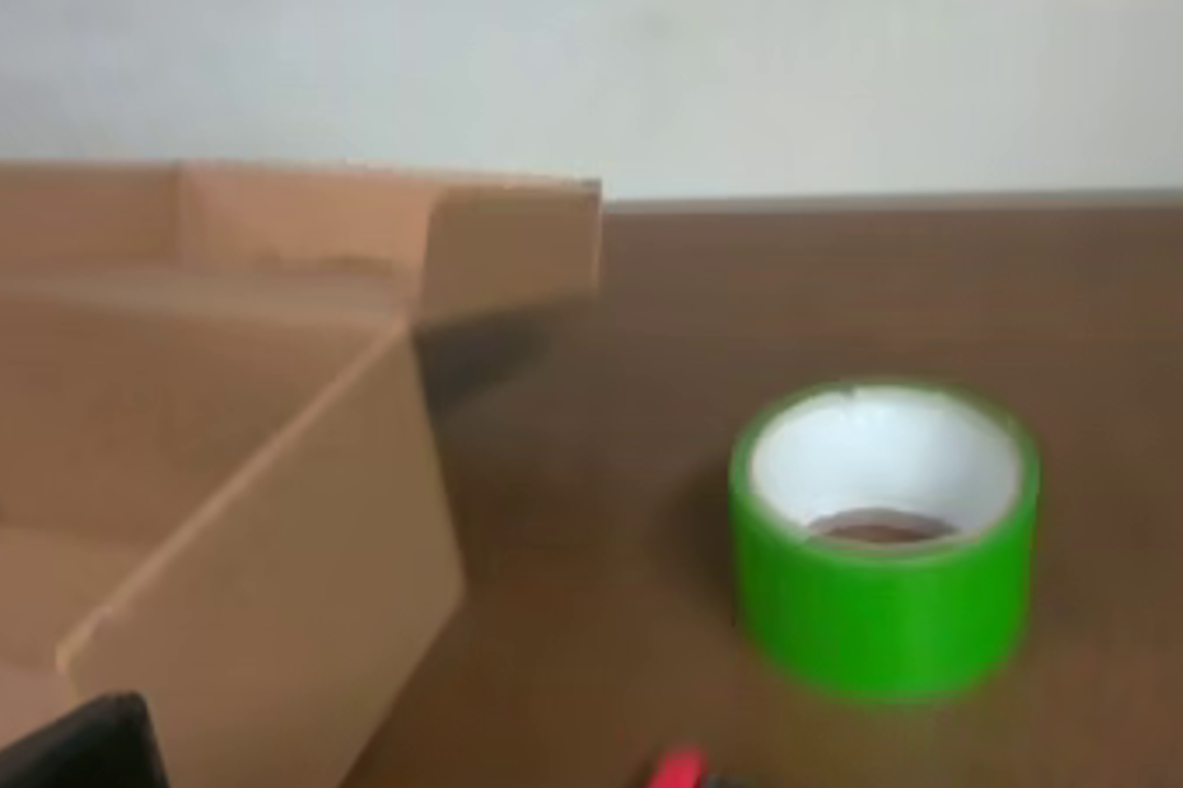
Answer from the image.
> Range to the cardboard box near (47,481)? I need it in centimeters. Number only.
39.4
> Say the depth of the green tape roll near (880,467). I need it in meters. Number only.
0.377
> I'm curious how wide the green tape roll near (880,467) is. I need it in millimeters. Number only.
80
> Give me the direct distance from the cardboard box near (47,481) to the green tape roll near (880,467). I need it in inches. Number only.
11.4
